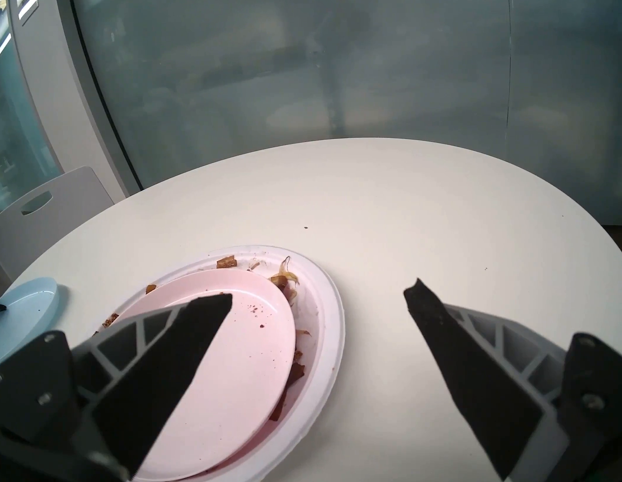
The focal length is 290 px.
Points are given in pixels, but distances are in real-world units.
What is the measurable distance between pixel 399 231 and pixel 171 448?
0.980 ft

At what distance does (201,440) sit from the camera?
0.585ft

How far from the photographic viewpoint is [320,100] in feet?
2.46

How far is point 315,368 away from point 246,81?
83.1 centimetres

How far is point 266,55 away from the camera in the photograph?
72.3 cm

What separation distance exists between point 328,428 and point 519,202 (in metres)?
0.34

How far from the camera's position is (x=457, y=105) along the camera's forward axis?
63.4 cm

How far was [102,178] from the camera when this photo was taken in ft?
3.90

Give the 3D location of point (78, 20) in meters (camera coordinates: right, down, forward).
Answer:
(-0.909, -0.836, 0.829)

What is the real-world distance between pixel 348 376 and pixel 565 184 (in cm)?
79.9

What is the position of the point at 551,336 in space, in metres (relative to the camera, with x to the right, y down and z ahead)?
(0.179, 0.074, 0.188)

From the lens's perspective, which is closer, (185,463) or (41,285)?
(185,463)

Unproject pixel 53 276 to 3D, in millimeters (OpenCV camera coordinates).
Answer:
(-429, 64, 419)

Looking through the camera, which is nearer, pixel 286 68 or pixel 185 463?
pixel 185 463

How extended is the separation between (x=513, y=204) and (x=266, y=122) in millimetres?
722

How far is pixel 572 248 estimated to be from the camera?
0.25 meters

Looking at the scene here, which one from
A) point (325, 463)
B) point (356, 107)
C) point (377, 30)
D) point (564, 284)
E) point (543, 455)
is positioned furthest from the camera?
point (356, 107)

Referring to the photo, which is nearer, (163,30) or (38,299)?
(38,299)

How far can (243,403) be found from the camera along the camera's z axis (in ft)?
0.64

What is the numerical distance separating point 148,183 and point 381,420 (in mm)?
1343

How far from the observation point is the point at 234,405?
19.5cm

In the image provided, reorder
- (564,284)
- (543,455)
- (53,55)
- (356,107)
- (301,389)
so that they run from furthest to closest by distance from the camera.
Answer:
(53,55) > (356,107) > (564,284) > (301,389) > (543,455)

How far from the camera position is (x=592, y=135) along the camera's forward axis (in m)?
0.54
